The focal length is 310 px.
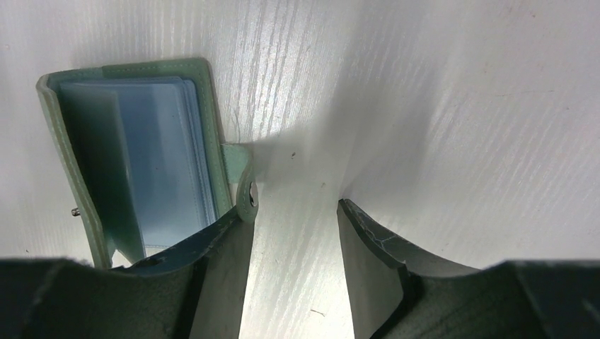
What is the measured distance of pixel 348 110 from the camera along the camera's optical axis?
0.132 metres

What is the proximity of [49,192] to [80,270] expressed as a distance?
21.2 centimetres

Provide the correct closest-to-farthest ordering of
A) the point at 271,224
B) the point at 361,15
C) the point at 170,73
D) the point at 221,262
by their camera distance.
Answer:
1. the point at 221,262
2. the point at 361,15
3. the point at 170,73
4. the point at 271,224

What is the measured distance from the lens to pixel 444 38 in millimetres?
113

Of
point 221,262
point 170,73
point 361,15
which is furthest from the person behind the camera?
point 170,73

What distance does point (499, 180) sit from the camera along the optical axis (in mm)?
129

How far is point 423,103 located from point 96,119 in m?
0.148

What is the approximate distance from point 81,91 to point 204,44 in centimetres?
6.2

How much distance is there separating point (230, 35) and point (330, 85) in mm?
48

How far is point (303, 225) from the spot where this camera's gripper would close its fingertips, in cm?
1.7

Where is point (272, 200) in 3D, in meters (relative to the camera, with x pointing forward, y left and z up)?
(0.159, 0.013, -0.016)

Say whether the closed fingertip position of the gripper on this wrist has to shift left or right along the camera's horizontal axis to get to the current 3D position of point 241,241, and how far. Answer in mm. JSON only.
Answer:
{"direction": "left", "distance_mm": 19}

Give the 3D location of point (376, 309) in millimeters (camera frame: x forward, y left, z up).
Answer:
(77, -20, -35)

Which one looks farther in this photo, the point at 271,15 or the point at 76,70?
the point at 76,70

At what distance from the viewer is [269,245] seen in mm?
172

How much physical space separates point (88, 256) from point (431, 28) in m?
0.249

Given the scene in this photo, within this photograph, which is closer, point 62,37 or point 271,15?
point 271,15

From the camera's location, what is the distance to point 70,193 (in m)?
0.193

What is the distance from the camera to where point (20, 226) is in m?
0.219

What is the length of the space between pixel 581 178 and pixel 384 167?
7.6 cm

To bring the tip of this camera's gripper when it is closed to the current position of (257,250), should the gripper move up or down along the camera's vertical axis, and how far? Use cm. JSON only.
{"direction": "down", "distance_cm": 2.9}

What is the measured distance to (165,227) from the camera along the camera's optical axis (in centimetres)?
16.2

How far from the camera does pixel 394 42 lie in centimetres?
11.8

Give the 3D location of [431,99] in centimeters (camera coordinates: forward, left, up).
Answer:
(12.3, -5.4, 2.9)

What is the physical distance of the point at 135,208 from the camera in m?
0.160

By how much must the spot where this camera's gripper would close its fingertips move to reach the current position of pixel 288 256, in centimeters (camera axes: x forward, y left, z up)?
(2.2, 0.4, -3.2)

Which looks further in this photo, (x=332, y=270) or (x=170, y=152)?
(x=332, y=270)
